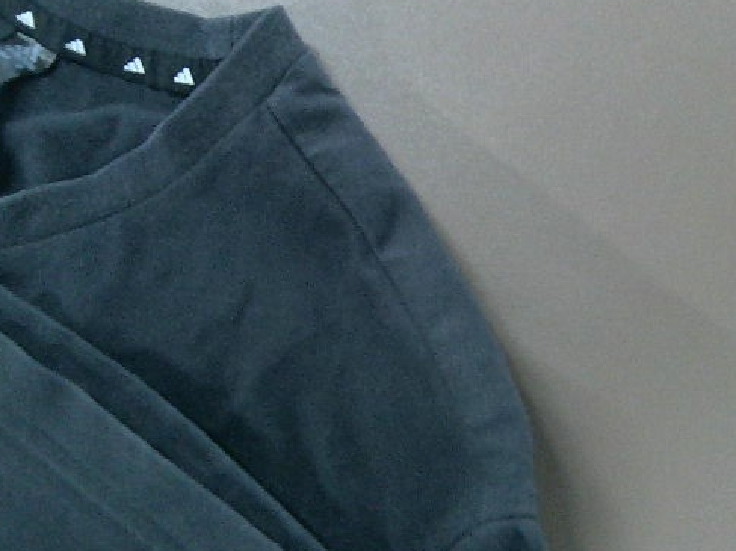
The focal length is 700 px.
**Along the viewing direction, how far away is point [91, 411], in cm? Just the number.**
19.4

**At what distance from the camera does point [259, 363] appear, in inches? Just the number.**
7.5

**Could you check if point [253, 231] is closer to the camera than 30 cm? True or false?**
True.

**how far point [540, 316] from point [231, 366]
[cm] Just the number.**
8.5

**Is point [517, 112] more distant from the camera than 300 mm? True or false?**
False.

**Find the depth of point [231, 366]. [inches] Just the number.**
7.6

